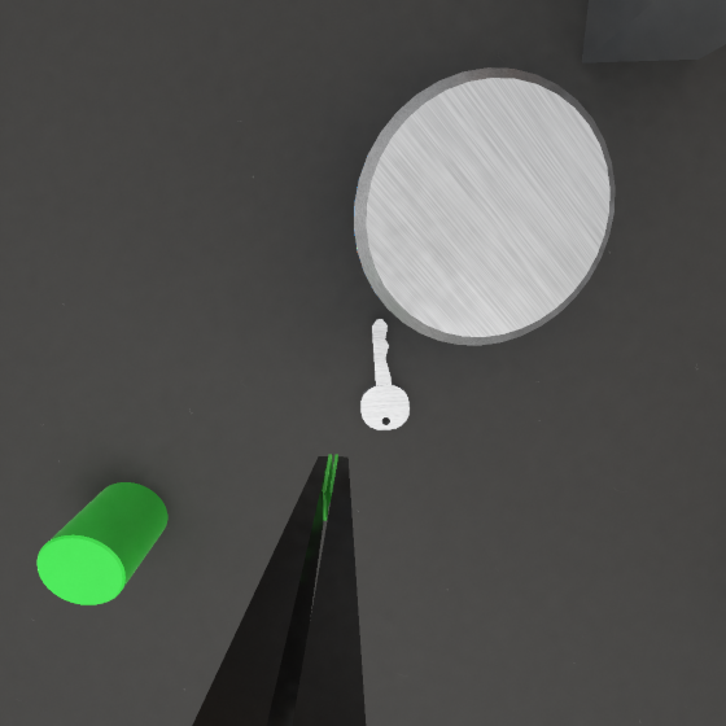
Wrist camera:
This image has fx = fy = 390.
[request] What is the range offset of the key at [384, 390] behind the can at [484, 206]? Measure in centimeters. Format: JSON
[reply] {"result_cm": 5.1}
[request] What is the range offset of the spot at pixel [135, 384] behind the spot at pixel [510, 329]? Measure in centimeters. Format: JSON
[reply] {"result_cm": 4.3}
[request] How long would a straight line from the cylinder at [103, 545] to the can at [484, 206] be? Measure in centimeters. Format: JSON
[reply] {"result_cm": 19.1}
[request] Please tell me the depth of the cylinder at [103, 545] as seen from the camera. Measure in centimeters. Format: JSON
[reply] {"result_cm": 15.7}
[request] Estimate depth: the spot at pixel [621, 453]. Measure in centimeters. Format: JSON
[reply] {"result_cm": 18.7}
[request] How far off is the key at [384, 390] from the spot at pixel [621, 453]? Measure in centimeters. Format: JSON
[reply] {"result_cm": 12.0}
